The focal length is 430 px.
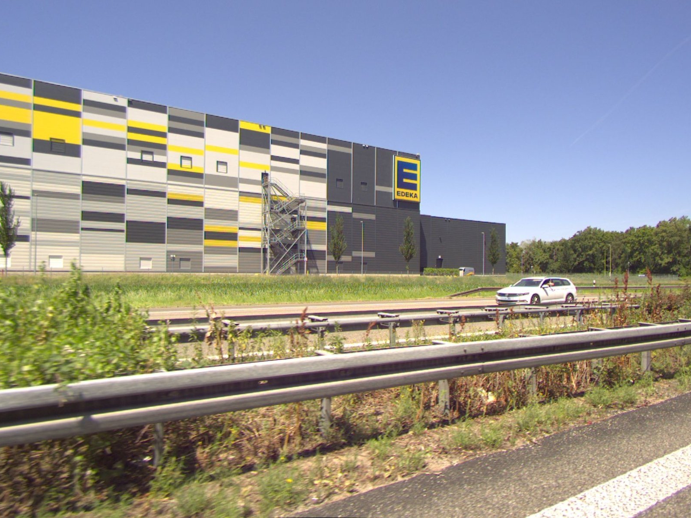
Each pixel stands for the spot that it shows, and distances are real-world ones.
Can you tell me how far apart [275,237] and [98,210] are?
29.5 meters

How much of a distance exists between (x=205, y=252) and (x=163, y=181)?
13.7 meters

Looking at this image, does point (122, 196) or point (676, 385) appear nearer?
point (676, 385)

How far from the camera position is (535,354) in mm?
4437

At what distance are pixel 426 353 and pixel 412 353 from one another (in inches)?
5.4

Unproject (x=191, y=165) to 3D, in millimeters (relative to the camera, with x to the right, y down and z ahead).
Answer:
(-27422, -15976, 73988)

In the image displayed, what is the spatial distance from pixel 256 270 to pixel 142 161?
27.2 metres

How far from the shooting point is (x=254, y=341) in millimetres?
5226

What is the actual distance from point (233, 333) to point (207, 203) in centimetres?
7498

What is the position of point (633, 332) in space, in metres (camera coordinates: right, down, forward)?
(3.57, 0.88, 5.47)

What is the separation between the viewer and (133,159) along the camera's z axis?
68.9 metres

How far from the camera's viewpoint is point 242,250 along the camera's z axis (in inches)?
3111

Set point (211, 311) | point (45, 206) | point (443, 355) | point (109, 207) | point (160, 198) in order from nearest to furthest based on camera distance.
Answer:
point (443, 355)
point (211, 311)
point (45, 206)
point (109, 207)
point (160, 198)

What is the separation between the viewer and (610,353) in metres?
5.83

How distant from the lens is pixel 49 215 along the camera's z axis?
62073 mm

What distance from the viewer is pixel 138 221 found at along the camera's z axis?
227 feet

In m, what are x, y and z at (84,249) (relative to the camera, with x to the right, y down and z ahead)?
(-41.08, -1.48, 64.66)

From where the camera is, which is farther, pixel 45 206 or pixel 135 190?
pixel 135 190

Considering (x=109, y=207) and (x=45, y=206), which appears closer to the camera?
(x=45, y=206)

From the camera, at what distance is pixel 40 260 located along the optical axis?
201 feet

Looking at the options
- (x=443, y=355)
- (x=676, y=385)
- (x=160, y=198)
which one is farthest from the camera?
(x=160, y=198)

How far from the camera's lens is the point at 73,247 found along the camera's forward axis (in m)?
63.9

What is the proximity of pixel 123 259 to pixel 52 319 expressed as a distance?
73252mm
